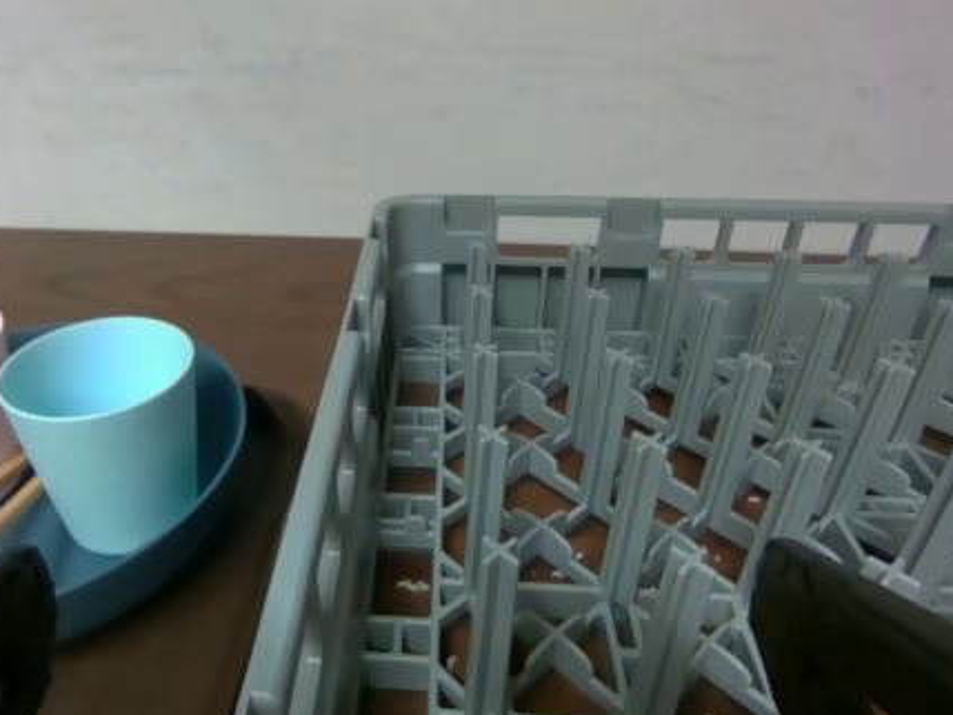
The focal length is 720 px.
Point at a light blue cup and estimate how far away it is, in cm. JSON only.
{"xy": [94, 387], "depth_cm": 31.6}
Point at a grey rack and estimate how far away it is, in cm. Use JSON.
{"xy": [494, 491], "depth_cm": 25.4}
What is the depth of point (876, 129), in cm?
53.6
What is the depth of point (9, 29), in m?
0.563
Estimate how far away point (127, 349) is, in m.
0.315
